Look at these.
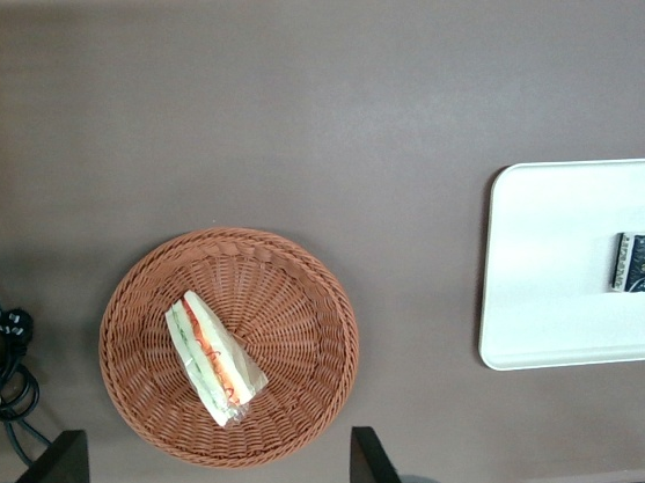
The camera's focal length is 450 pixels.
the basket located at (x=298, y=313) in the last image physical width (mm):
289
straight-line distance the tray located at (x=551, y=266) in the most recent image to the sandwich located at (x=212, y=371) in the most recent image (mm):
445
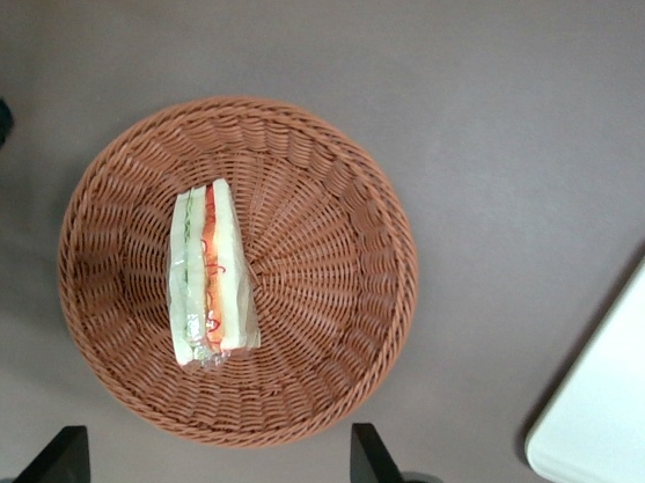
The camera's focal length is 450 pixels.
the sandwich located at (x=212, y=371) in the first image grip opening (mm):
61
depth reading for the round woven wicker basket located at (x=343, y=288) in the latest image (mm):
403
